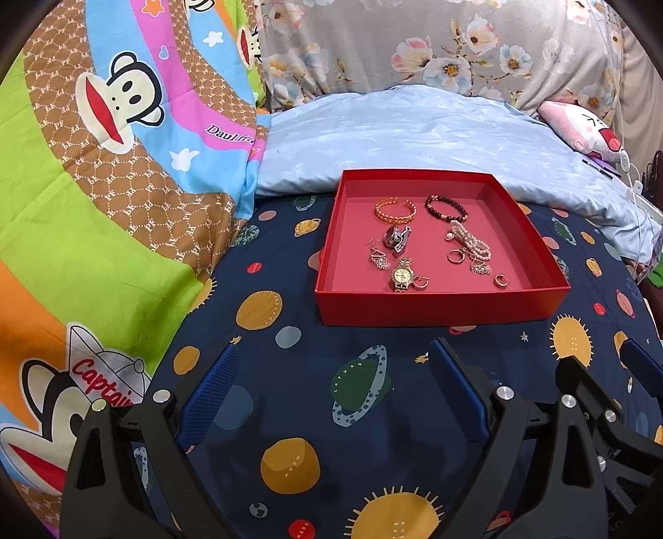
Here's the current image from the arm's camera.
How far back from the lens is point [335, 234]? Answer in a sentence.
Its depth is about 28.6 cm.
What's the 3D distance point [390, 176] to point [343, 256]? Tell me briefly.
~15.7 cm
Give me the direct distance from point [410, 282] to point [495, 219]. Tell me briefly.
20.2 cm or so.
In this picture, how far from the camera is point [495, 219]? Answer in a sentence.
It's about 31.6 cm away.
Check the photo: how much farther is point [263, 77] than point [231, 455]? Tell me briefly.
Estimated 58.1 cm.
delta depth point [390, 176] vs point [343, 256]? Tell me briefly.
6.2 cm behind.
